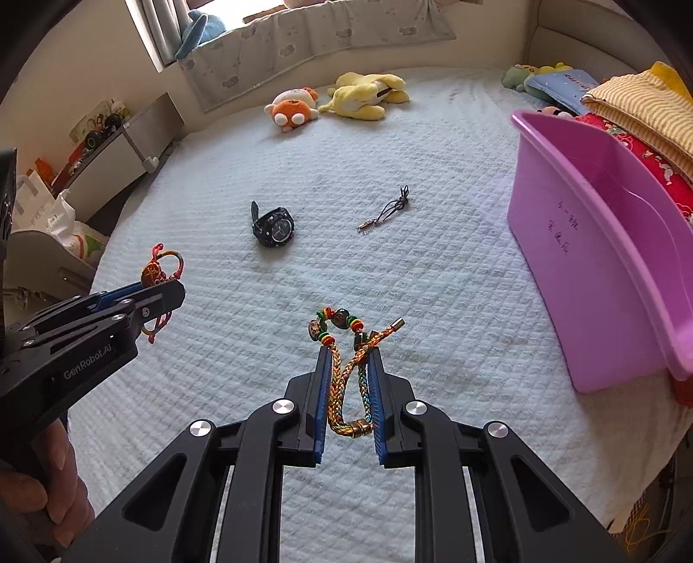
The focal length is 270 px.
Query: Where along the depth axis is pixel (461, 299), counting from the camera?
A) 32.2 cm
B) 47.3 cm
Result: A)
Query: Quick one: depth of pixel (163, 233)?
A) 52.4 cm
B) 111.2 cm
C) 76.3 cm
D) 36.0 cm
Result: A)
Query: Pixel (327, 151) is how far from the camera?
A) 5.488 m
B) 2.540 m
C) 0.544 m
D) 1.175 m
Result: C)
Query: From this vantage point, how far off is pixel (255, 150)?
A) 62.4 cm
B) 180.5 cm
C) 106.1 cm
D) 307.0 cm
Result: A)
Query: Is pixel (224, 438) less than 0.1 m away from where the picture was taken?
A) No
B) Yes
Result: B)
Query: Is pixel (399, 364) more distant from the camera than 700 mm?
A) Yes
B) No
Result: B)
